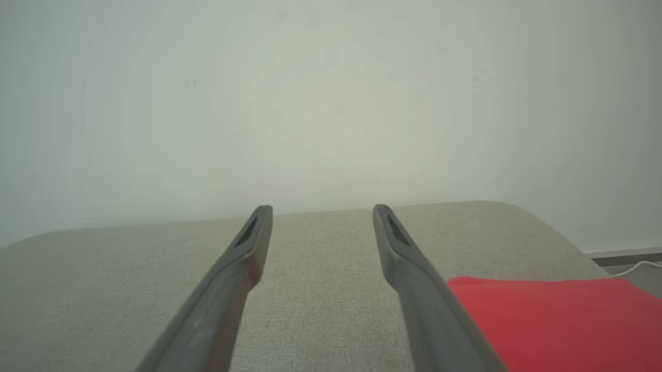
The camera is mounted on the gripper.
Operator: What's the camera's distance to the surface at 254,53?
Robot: about 473mm
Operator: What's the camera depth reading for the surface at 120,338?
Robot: about 254mm
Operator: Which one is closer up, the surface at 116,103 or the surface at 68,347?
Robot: the surface at 68,347
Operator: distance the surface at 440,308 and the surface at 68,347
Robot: about 379mm
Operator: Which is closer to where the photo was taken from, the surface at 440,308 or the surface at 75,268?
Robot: the surface at 440,308
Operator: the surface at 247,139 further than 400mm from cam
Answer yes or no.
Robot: yes
